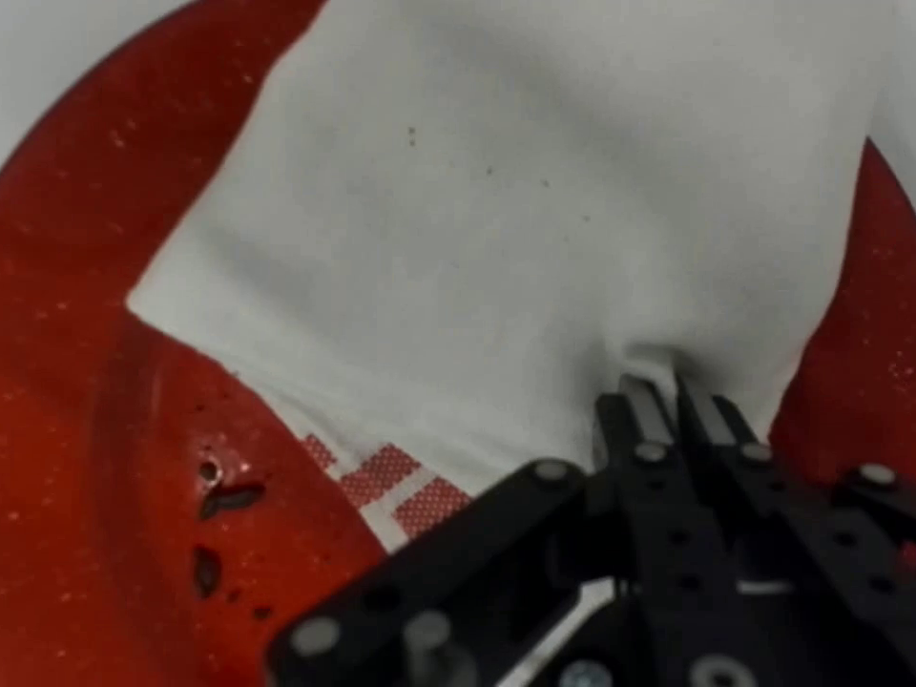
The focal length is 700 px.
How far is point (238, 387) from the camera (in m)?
0.182
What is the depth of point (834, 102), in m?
0.163
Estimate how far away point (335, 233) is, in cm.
16.8
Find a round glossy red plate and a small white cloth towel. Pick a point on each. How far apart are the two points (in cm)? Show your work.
Round glossy red plate: pixel (24, 382), depth ≈ 15.9 cm
Small white cloth towel: pixel (492, 239), depth ≈ 17.2 cm
Gap in the image plane ≈ 11.1 cm
Depth gap = 17.2 - 15.9 = 1.3 cm
Total distance = sqrt(gap in the image plane^2 + depth gap^2) = sqrt(11.1^2 + 1.3^2) = 11.2 cm
